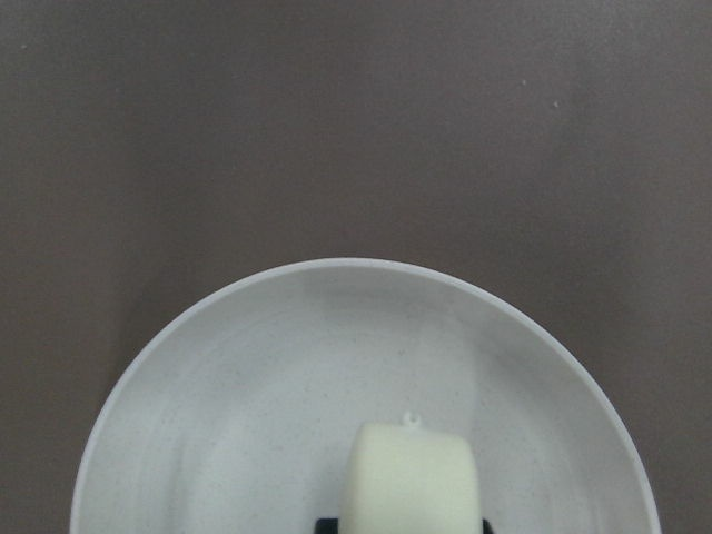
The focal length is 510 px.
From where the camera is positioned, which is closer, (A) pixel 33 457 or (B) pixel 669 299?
(B) pixel 669 299

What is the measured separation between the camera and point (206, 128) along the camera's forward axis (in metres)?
0.211

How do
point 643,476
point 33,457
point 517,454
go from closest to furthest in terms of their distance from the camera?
point 643,476
point 517,454
point 33,457

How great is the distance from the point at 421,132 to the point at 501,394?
0.336 feet

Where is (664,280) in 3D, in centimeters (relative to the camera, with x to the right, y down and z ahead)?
(11.2, 0.6, 18.7)

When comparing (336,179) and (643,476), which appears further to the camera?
(336,179)

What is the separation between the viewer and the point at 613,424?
16.0 centimetres

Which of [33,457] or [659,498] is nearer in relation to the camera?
[659,498]

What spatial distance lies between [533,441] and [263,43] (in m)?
0.185

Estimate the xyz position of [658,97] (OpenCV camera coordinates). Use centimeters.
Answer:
(11.1, -6.2, 19.0)

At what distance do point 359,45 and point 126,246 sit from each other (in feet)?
0.412

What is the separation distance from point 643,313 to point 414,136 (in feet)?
0.352

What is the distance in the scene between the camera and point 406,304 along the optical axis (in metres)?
0.184

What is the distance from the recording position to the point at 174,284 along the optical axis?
21.0cm

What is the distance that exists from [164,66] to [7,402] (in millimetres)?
157

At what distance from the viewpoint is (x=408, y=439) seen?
13.6 cm

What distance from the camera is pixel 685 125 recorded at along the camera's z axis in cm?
18.8

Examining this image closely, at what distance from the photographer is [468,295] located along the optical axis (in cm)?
17.5

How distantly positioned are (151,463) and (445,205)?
0.471 ft

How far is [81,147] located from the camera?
8.55 inches

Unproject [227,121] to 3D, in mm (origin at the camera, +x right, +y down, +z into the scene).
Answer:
(-53, -59, 210)

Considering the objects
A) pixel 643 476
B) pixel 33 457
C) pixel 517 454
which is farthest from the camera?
pixel 33 457

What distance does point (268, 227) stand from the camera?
0.206 metres
